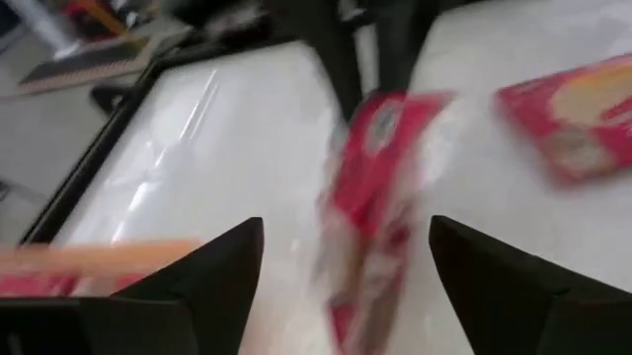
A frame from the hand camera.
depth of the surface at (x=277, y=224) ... 269 mm.
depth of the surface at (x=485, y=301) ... 77 mm.
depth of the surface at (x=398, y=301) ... 204 mm.
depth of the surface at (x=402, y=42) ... 126 mm.
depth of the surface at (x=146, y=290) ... 61 mm.
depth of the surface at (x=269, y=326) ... 216 mm.
